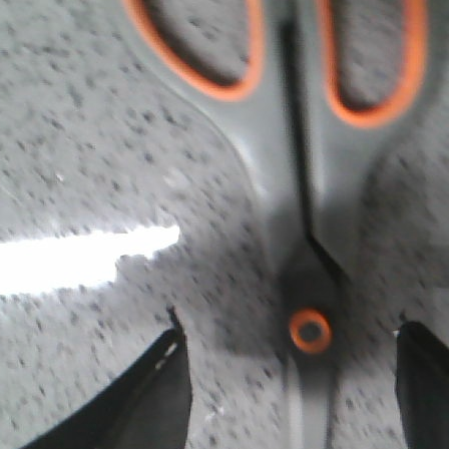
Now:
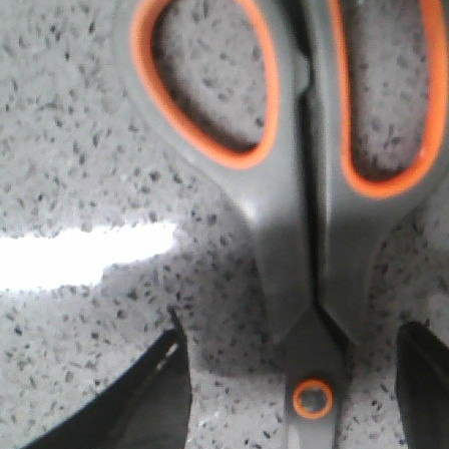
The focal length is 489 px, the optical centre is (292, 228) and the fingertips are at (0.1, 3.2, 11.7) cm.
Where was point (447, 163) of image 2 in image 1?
[427, 91]
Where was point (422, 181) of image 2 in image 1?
[403, 110]
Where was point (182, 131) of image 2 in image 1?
[171, 66]
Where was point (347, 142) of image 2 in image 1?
[329, 71]
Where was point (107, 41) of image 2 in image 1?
out of view
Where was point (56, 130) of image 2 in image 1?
[52, 73]
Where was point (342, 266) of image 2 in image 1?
[332, 198]
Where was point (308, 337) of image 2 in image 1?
[302, 269]
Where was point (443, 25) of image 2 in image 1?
out of view
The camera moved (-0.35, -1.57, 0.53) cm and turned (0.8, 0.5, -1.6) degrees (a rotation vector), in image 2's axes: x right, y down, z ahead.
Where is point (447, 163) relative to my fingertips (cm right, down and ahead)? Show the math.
In image 1: (427, 91)
Lens distortion: small
Corrected for the turn = (427, 91) rotated by (-0.8, -0.5, 1.6) degrees = (426, 102)
Disparity in y = 102 - 163 = -61 px
Pixels from centre = 102 - 228 = -126 px
Depth = (focal length * move down - pixels from centre * move ahead) / disparity = (489 * (-1.57) - (-126) * 0.53) / (-61) = (-767.73 - (-66.78)) / (-61) = -700.95 / (-61) = 11.5 cm
Right of the camera = (x - centre x) * depth / focal length = (447 - 292) * 11.5 / 489 = 3.6 cm
Down from the camera = (y - centre y) * depth / focal length = (163 - 228) * 11.5 / 489 = -1.5 cm
Offset = (right, down, depth) - fingertips = (3.6, -1.5, 11.5) - (0.1, 3.2, 11.7) = (3.5, -4.7, -0.2) cm
Between the fingers? no
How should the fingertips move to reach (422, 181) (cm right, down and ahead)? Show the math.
In image 1: (403, 110)
Lens distortion: small
Corrected for the turn = (403, 110) rotated by (-0.8, -0.5, 1.6) degrees = (401, 120)
Disparity in y = 120 - 181 = -61 px
Pixels from centre = 120 - 228 = -108 px
Depth = (focal length * move down - pixels from centre * move ahead) / disparity = (489 * (-1.57) - (-108) * 0.53) / (-61) = (-767.73 - (-57.24)) / (-61) = -710.49 / (-61) = 11.6 cm
Right of the camera = (x - centre x) * depth / focal length = (422 - 292) * 11.6 / 489 = 3.1 cm
Down from the camera = (y - centre y) * depth / focal length = (181 - 228) * 11.6 / 489 = -1.1 cm
Offset = (right, down, depth) - fingertips = (3.1, -1.1, 11.6) - (0.1, 3.2, 11.7) = (3.0, -4.3, -0.1) cm
Between the fingers? no
